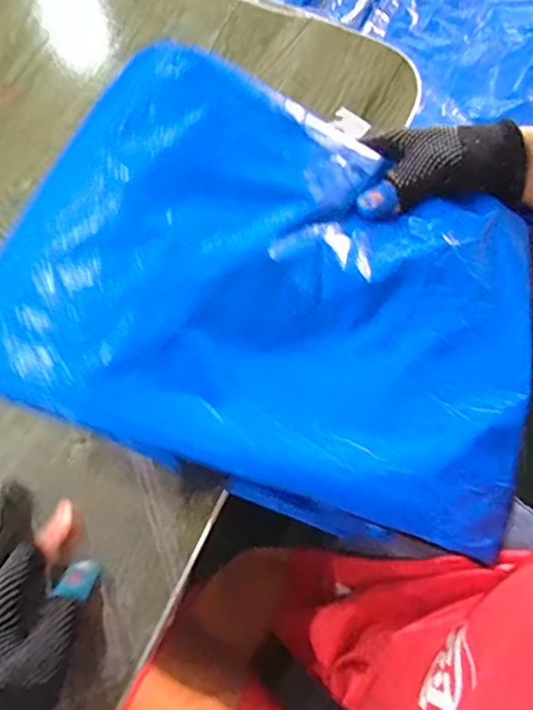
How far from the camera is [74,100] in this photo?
1.735ft

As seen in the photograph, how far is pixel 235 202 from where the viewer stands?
1.118 feet

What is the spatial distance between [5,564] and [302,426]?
8.22 inches

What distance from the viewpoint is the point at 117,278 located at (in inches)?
12.96

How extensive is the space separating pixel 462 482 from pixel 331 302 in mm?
120

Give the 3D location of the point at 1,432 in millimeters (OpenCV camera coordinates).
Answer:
(-190, 54, 440)

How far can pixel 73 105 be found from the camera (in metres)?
0.527

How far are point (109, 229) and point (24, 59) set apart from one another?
0.317 m

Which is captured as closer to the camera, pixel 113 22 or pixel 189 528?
pixel 189 528

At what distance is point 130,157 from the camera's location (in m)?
0.345

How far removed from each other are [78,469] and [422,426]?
243 mm

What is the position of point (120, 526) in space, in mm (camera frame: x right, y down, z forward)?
(-99, 115, 423)

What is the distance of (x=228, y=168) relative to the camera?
1.129 ft

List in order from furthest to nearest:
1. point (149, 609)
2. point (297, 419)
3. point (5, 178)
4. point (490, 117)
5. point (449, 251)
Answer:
point (490, 117) > point (5, 178) > point (149, 609) > point (449, 251) > point (297, 419)

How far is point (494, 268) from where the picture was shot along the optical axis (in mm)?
367

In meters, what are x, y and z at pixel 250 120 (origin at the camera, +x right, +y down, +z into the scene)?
(-0.010, -0.143, 0.353)

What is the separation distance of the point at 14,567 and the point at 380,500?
0.223 m

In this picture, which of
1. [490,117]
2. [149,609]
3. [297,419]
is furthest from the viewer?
[490,117]

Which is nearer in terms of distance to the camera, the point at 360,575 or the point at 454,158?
the point at 454,158

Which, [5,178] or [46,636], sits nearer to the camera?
[46,636]

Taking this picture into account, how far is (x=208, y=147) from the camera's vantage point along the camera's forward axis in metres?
0.344

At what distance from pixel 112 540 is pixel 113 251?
7.95 inches

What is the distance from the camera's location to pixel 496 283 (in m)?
0.363
